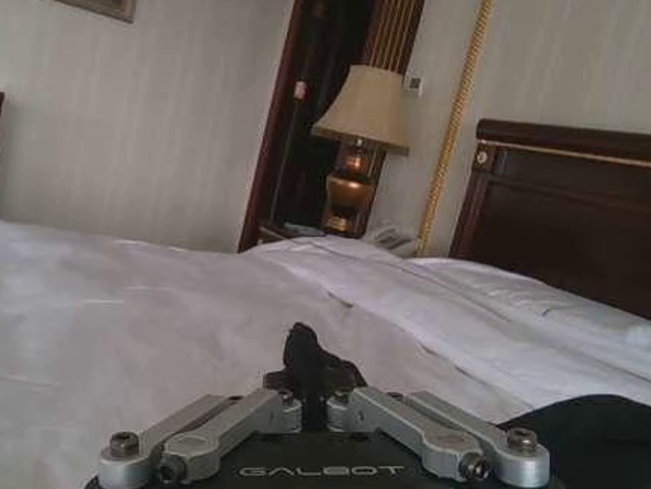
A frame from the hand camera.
How far is pixel (458, 36) from me, looking through this camera? Report lengths in cm. 254 centimetres
What distance is pixel (56, 286) from the camera at? Report lengths in cm. 89 centimetres
From where this photo was taken, how far away is pixel (372, 195)? Report lengths in cm. 278 centimetres
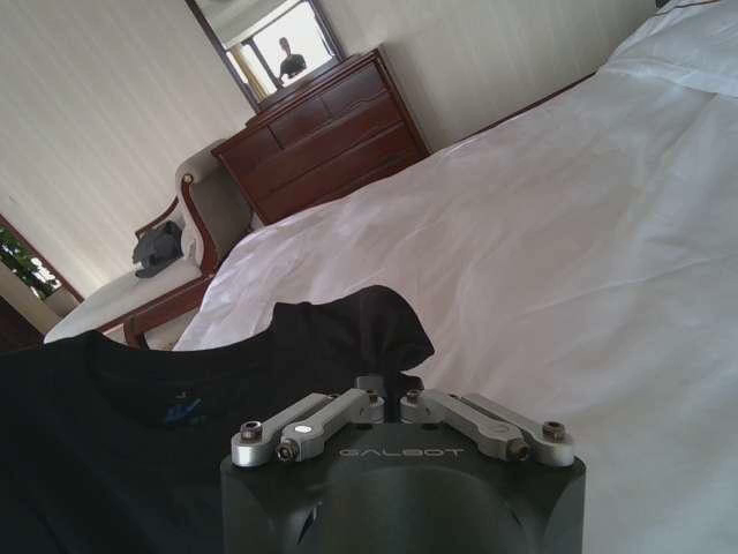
How far is pixel (284, 146) from me, looking through this camera? Report lengths in cm. 269 centimetres
What distance is pixel (208, 20) from the camera at? Report lengths in cm. 277 centimetres
From where this photo was taken, how far away is pixel (706, 182)? Report lengths in cm. 53 centimetres
